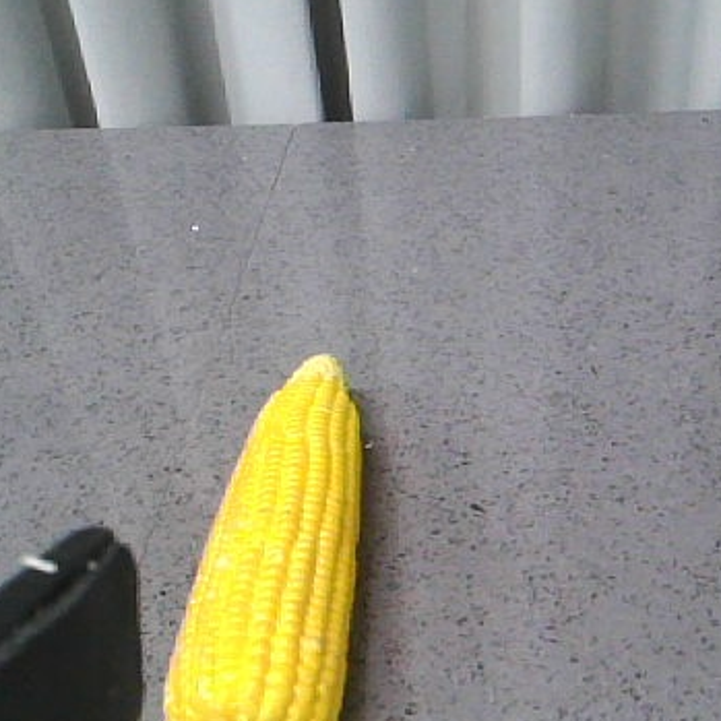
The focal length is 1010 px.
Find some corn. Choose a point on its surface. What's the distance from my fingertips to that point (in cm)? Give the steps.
Where the fingertips would meet: at (469, 594), depth ≈ 11.7 cm
Corn: at (255, 680), depth ≈ 28.0 cm
Ahead = object depth − fingertip depth = 28.0 − 11.7 = 16.3 cm
Right of the fingertips ≈ -5.5 cm
Down from the fingertips ≈ 6.8 cm
Total distance = √(ahead² + right² + down²) = √(16.3² + (-5.5)² + 6.8²) = 18.5 cm
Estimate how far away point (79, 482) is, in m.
0.41
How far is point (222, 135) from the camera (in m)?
0.68
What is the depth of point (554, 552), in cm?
36.9
